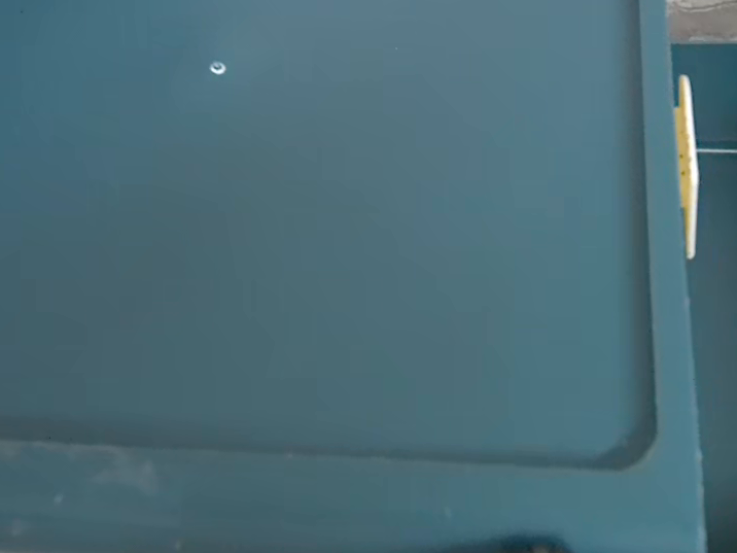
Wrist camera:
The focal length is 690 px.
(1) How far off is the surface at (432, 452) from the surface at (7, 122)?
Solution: ~12.6 centimeters
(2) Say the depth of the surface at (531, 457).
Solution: ~10.4 centimeters
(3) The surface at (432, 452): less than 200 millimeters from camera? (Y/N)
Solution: Y
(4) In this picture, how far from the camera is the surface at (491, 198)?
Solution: ~12.7 centimeters
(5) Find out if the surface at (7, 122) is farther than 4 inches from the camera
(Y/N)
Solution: Y
